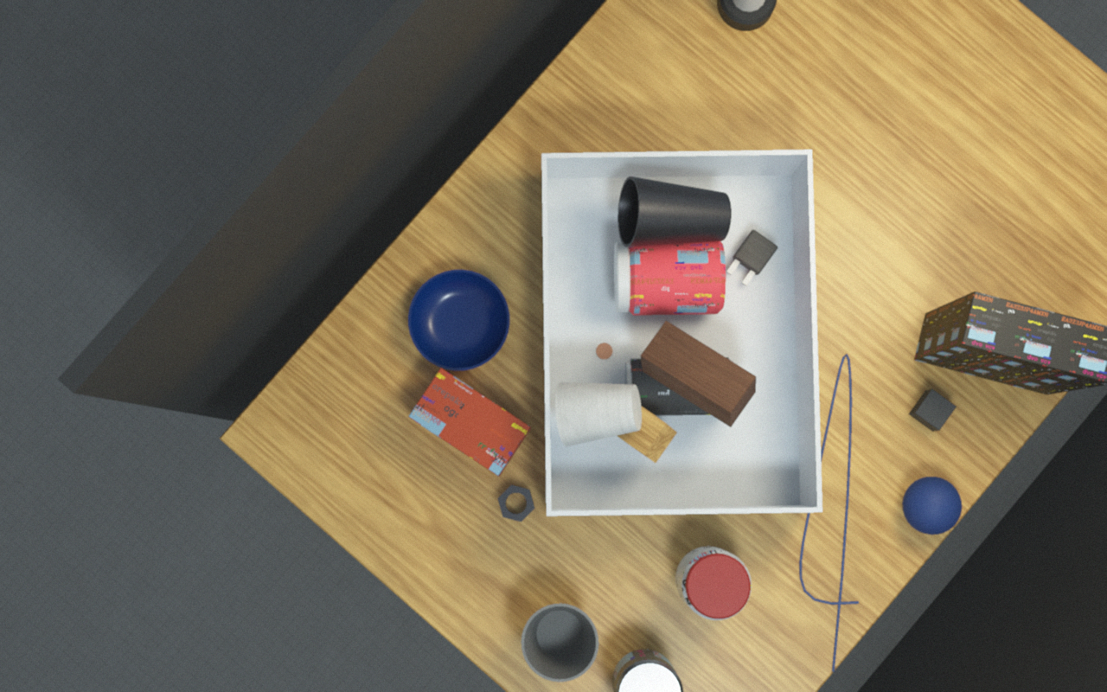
The box seen at (470, 422) closer than 1.3 metres to the lens?
A: Yes B: No

B

Along the viewing direction, how far away is the spot at pixel (441, 413)?
A: 1.72 metres B: 2.97 metres C: 0.99 metres

A

how far away is the cup seen at (670, 214) from the camera in this shot
A: 1.67 metres B: 2.42 metres

A

What's the camera depth reading for the block seen at (698, 374)?
A: 1.66 metres B: 0.44 metres C: 3.20 metres D: 0.86 metres

A

For this image, determine the depth of the spot at pixel (217, 16).
A: 4.71 metres B: 2.71 metres

B

What is the direct line distance between the cup seen at (670, 214) and the block seen at (698, 374)?
A: 0.18 metres B: 0.39 metres

A

